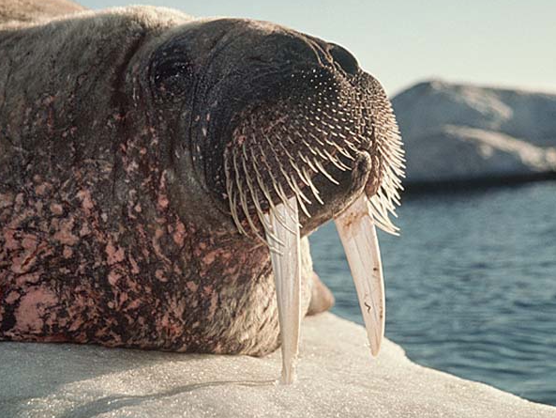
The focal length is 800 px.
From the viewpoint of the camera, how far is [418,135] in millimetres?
41424

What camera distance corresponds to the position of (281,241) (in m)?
3.02

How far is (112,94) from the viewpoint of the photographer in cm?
343

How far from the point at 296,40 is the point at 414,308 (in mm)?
6773

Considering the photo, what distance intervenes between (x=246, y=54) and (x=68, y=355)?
1389 mm

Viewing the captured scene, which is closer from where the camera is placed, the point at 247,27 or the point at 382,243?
the point at 247,27

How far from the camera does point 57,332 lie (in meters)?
3.31

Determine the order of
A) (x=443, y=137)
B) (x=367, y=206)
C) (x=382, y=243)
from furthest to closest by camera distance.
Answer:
(x=443, y=137) > (x=382, y=243) > (x=367, y=206)

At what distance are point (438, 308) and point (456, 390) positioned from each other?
6.00 m

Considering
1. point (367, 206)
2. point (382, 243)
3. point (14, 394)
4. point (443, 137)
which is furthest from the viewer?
point (443, 137)

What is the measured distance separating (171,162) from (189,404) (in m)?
1.06

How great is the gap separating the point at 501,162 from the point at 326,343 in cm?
3357

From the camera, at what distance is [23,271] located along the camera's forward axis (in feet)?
10.8

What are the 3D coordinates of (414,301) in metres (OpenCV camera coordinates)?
(1.73, 1.17, 10.08)

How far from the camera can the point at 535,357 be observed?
6568 millimetres

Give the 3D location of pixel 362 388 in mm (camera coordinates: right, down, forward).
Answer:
(340, 722, 3221)

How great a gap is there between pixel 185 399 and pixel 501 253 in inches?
507

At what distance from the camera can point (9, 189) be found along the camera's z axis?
3360 mm

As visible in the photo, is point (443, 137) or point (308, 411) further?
point (443, 137)

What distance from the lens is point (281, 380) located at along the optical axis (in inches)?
121

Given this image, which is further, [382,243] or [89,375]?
[382,243]

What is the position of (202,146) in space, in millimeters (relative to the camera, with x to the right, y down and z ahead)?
(-302, -250, 3185)

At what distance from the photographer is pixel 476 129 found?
45280 mm
